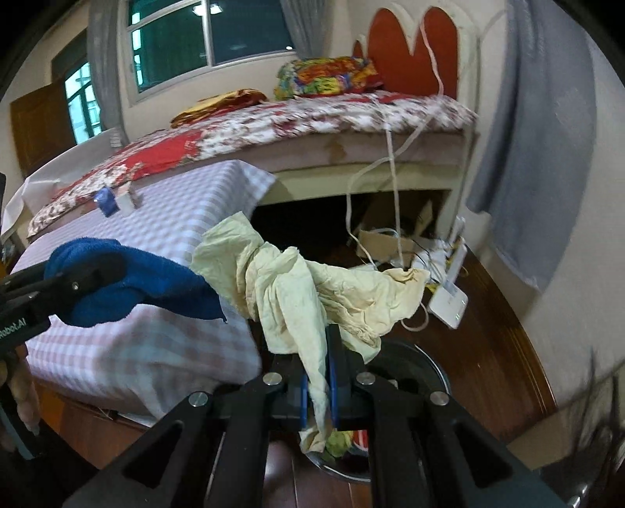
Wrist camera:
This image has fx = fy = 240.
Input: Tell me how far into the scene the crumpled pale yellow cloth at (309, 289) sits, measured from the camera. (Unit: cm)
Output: 9.9 centimeters
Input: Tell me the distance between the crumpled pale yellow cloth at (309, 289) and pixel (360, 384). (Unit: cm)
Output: 4.4 centimeters
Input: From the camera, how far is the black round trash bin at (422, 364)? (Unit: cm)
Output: 34.7 centimeters
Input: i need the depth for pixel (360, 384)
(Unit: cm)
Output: 7.2 centimeters
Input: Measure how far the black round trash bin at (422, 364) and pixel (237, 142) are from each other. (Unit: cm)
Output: 63.6 centimeters
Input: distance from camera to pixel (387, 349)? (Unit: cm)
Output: 38.4 centimeters
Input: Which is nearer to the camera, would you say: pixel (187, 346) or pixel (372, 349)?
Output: Pixel (372, 349)
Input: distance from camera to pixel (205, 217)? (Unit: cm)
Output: 32.8 centimeters
